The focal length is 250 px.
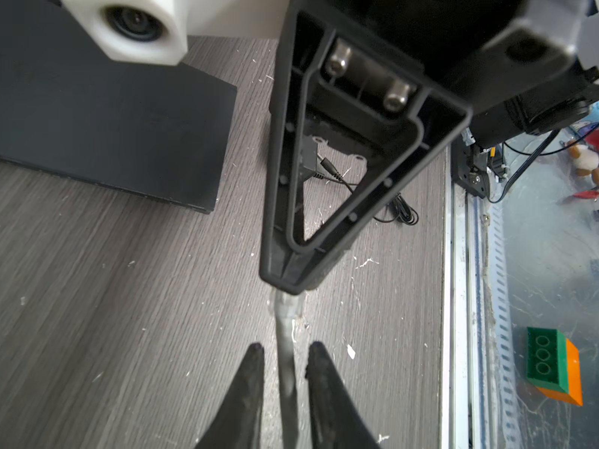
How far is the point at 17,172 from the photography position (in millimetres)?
140

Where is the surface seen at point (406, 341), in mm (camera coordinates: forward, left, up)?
(264, -106, -109)

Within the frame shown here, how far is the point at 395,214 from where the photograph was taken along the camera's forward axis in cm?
29.9

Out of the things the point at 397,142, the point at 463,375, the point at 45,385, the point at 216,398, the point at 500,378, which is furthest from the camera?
the point at 500,378

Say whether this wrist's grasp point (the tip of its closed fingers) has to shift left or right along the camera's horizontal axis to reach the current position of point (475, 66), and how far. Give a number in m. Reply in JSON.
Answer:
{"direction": "right", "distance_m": 0.055}

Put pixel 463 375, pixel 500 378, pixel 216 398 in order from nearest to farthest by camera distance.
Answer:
1. pixel 216 398
2. pixel 463 375
3. pixel 500 378

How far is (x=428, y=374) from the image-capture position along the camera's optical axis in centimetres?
26.8

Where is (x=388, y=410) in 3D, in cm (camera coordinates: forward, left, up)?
(23.4, -7.8, -15.4)

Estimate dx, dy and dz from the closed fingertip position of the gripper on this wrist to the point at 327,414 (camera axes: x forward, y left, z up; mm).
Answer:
(-32, -14, 4)

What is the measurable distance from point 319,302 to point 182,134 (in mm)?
167

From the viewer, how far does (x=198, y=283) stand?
17.8cm

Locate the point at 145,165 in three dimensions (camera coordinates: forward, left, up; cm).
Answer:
(15.3, 9.9, 3.6)

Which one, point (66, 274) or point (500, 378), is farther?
point (500, 378)

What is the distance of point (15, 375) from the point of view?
124mm

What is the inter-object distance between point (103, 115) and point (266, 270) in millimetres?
153

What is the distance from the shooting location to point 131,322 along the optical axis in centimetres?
15.3

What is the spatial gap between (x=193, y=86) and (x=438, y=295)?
321mm

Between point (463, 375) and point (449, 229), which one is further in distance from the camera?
point (449, 229)

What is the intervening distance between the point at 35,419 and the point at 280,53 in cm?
20.0

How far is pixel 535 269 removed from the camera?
0.422 m

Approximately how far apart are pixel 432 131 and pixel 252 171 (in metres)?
0.159

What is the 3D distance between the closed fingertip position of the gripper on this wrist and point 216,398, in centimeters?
10.7

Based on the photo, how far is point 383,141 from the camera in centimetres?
9.3

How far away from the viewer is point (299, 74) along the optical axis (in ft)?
0.244

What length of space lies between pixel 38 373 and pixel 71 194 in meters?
0.096

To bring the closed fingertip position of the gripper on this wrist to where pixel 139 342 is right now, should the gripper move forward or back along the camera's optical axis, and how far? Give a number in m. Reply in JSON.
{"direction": "forward", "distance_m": 0.058}

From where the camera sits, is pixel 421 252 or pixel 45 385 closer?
pixel 45 385
